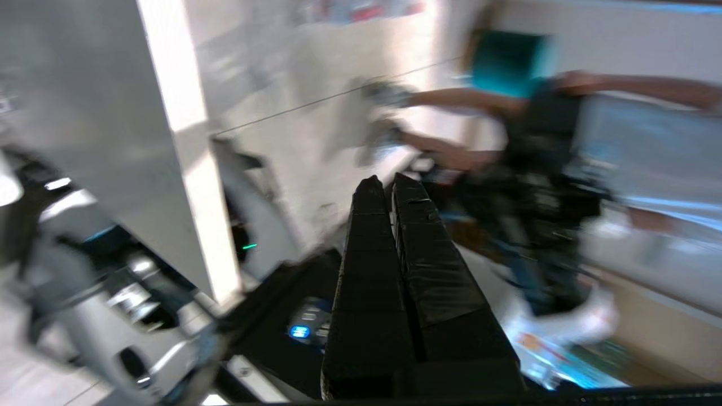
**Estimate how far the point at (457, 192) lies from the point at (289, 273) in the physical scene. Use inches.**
It comes to 11.7 in.

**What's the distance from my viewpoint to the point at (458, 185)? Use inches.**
Around 23.7 in.

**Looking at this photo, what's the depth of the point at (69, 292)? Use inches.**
The point at (69, 292) sits about 25.6 in away.

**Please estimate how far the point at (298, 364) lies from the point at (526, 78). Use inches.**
approx 69.1 in

